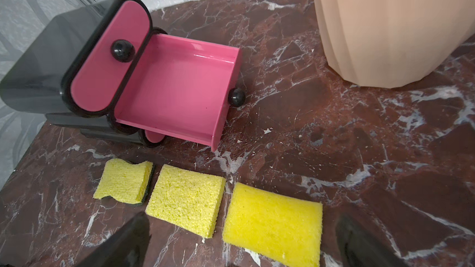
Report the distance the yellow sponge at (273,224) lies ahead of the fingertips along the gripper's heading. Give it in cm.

around 8.5 cm

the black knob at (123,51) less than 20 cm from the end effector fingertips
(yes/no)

no

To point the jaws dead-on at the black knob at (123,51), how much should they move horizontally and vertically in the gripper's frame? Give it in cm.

16.7 cm to the left / 4.3 cm up

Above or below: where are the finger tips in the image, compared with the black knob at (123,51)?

below

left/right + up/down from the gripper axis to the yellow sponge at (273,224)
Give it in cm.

3.9 cm to the right / 12.7 cm down

